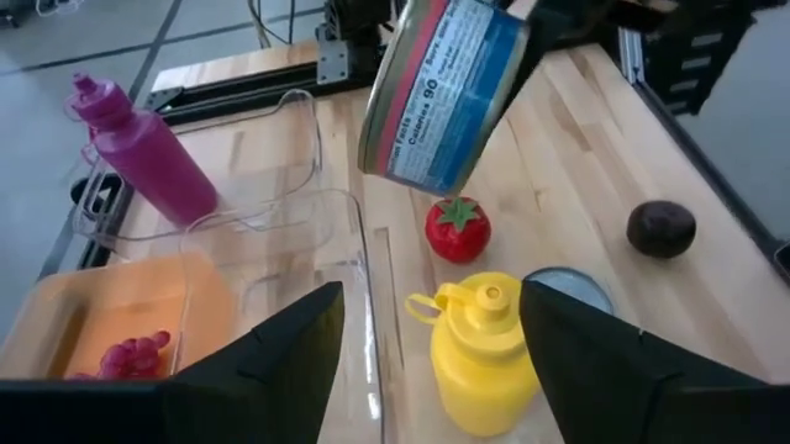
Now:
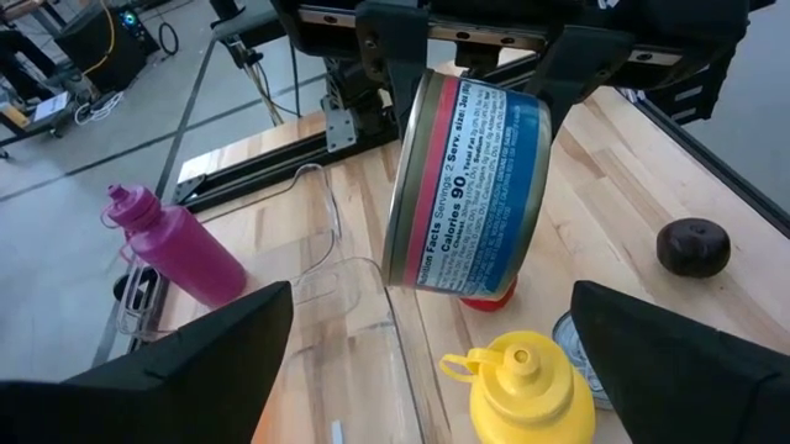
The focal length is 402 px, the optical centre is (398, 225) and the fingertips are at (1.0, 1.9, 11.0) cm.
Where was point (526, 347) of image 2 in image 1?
[498, 285]
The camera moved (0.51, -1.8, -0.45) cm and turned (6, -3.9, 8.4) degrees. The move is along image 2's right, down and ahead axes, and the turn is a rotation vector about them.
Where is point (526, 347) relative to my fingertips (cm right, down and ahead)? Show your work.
In image 1: (498, 285)
Lens distortion: small
Without the rotation = (498, 285) rotated by (-6, 3.9, -8.4) degrees = (541, 312)
Parallax in y = 312 − 347 = -35 px
Pixels from centre = 312 − 225 = 87 px
Depth = (focal length × move down − pixels from centre × move ahead) / parallax = (402 × (-1.8) − 87 × (-0.45)) / (-35) = (-723.6 − (-39.15)) / (-35) = -684.45 / (-35) = 19.6 cm
Right of the camera = (x − centre x) × depth / focal length = (526 − 398) × 19.6 / 402 = 6.2 cm
Down from the camera = (y − centre y) × depth / focal length = (347 − 225) × 19.6 / 402 = 5.9 cm
From the fingertips = (right, down, depth) − fingertips = (6.2, 5.9, 19.6) − (1.0, 1.9, 11.0) = (5.2, 4.0, 8.6) cm
Between the fingers? no
